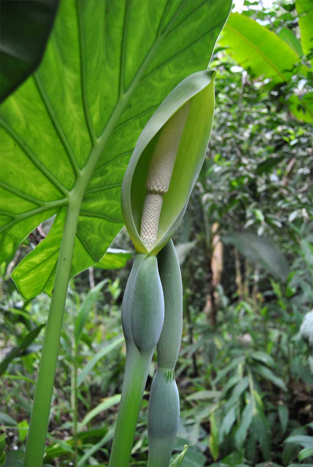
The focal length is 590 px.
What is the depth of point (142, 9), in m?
0.47
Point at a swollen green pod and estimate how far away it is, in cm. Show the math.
Location: (147, 306)
Endpoints: (145, 350), (148, 256)
Size in pixels = √((148 − 145)² + (350 − 256)²) = 94 px
Real size ≈ 7.0 cm
Distance = focal length × real size ÷ size in pixels = 590 × 7.0 ÷ 94 = 43.9 cm
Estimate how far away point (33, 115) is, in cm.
47.7
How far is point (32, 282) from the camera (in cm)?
60.1
